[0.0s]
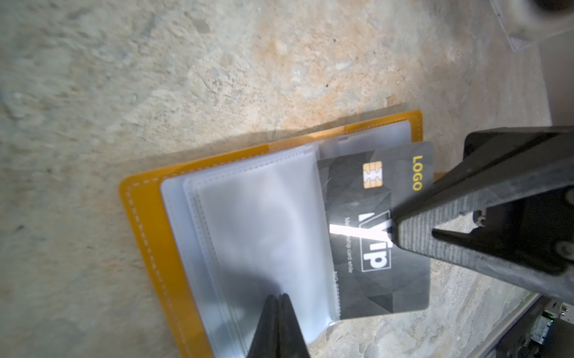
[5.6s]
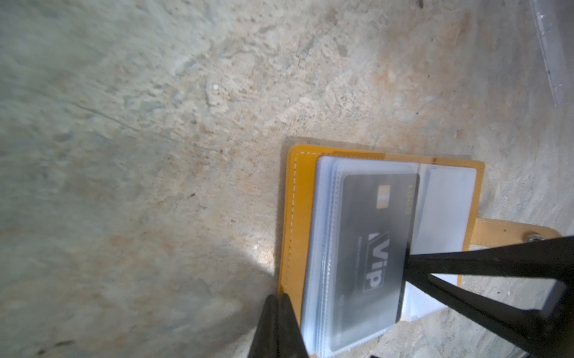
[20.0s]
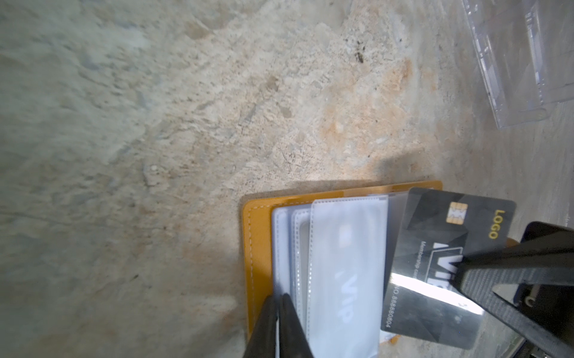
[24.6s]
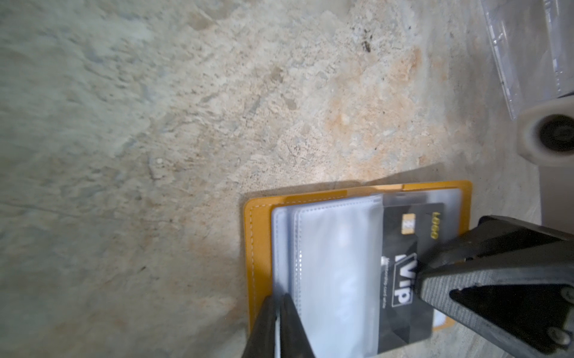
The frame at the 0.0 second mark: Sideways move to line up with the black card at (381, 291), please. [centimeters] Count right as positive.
5.6
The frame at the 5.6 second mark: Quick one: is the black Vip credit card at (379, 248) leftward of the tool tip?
No.
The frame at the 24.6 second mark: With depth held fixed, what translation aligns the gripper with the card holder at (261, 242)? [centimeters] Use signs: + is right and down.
[-0.8, -2.8]
